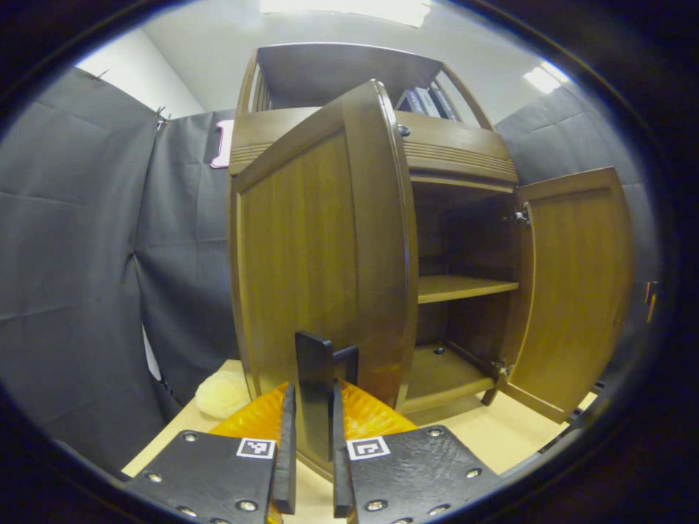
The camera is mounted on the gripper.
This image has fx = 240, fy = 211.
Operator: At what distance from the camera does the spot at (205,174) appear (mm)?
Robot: 835
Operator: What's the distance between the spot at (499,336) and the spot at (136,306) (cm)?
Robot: 125.3
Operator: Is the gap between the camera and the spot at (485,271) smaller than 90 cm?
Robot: yes
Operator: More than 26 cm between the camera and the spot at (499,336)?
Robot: yes
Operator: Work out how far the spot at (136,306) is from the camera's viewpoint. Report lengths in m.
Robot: 0.643
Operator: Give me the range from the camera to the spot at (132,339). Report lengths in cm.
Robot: 57.6
